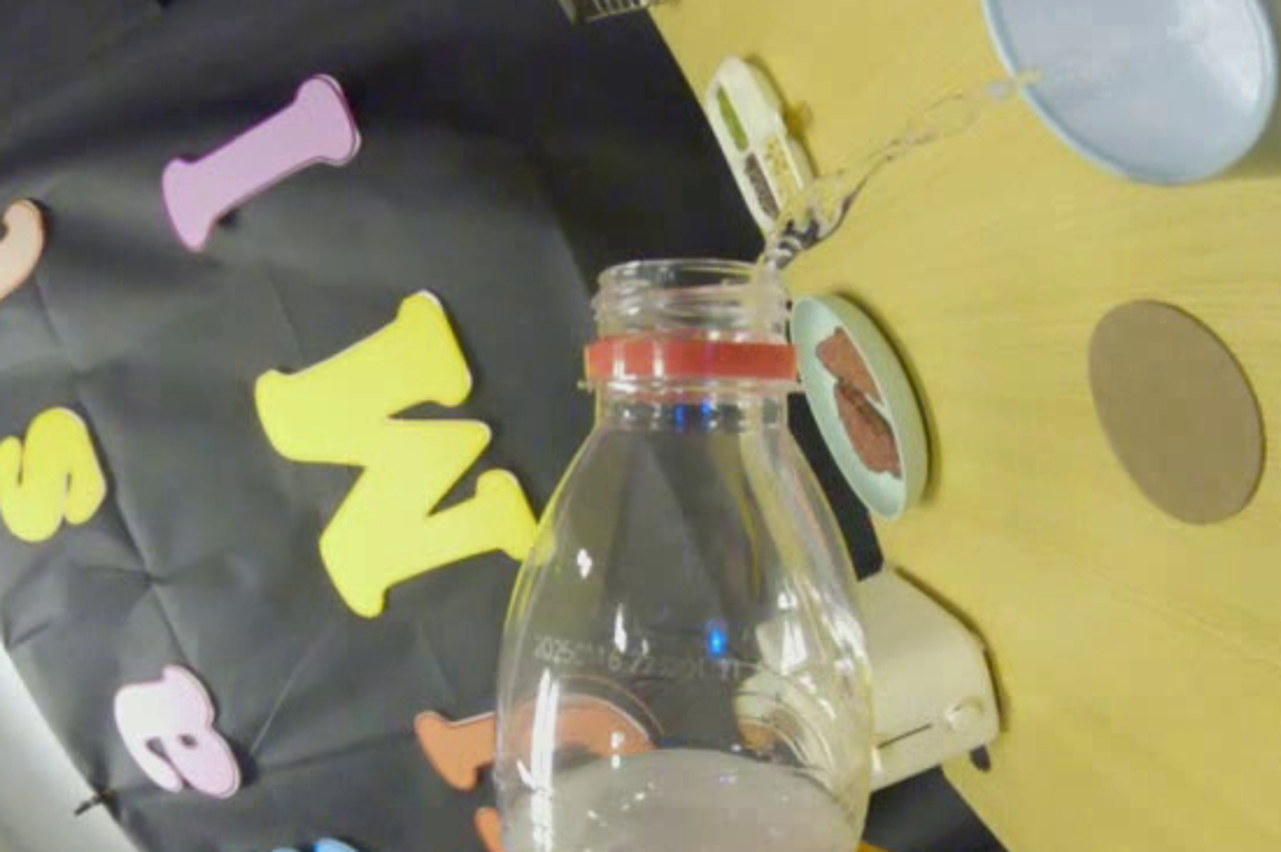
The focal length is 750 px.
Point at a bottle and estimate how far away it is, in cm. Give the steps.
Pixel: (681, 769)
Endpoints: (499, 713), (869, 713)
Span in pixels = 869 - 499 = 370 px
Physical span ~ 5.3 cm
Distance from the camera = focal length * physical span / span in pixels = 750 * 5.3 / 370 = 10.7 cm
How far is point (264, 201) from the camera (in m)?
0.73
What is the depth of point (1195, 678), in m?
0.29
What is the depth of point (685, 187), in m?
0.77
